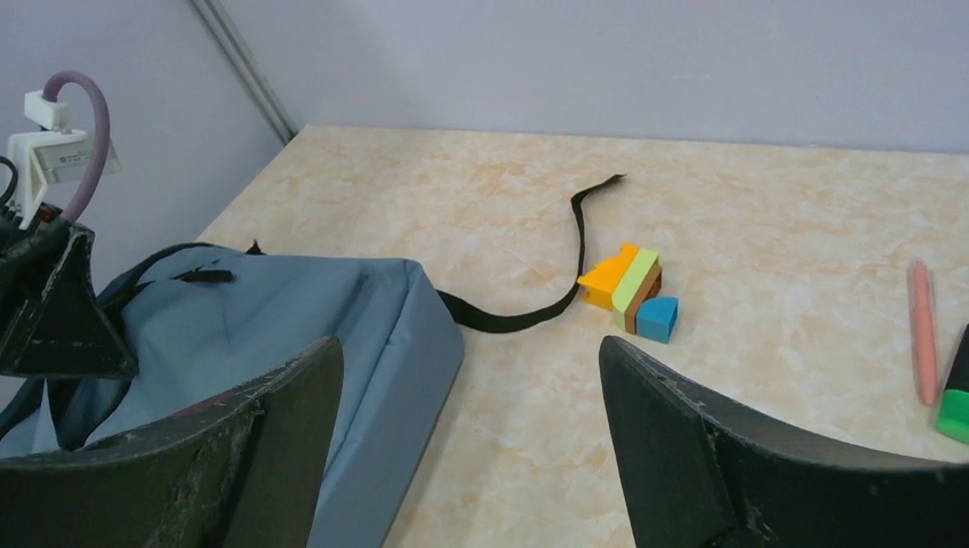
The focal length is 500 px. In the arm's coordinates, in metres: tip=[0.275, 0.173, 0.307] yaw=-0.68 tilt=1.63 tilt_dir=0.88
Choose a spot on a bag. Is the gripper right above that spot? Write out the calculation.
Bag: pixel (287, 308)
Spot straight below the gripper: below the image
Error right in the image ≈ -0.184 m
Error up in the image ≈ 0.158 m
Image right, in the arm's axes = (cos(yaw), sin(yaw)) = (cos(-0.68), sin(-0.68)) = (0.778, -0.629)
Image up, in the arm's axes = (-sin(yaw), cos(yaw)) = (0.629, 0.778)
Move = error right × image right + error up × image up = -0.184 × (0.778, -0.629) + 0.158 × (0.629, 0.778) = (-0.044, 0.239) m
New position = tip + move = (0.275, 0.173) + (-0.044, 0.239) = (0.231, 0.412) m
Distance to move = √((-0.044)² + 0.239²) = 0.243 m
Lined up (within 0.02 m)? 0.243 ≥ 0.02, so no
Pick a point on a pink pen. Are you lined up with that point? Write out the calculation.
Pink pen: pixel (923, 331)
Spot straight below the gripper: below the image
Error right in the image ≈ 0.306 m
Error up in the image ≈ 0.156 m
Image right, in the arm's axes = (cos(yaw), sin(yaw)) = (cos(-0.68), sin(-0.68)) = (0.778, -0.629)
Image up, in the arm's axes = (-sin(yaw), cos(yaw)) = (0.629, 0.778)
Move = error right × image right + error up × image up = 0.306 × (0.778, -0.629) + 0.156 × (0.629, 0.778) = (0.336, -0.071) m
New position = tip + move = (0.275, 0.173) + (0.336, -0.071) = (0.611, 0.102) m
Distance to move = √(0.336² + (-0.071)²) = 0.343 m
Lined up (within 0.02 m)? 0.343 ≥ 0.02, so no
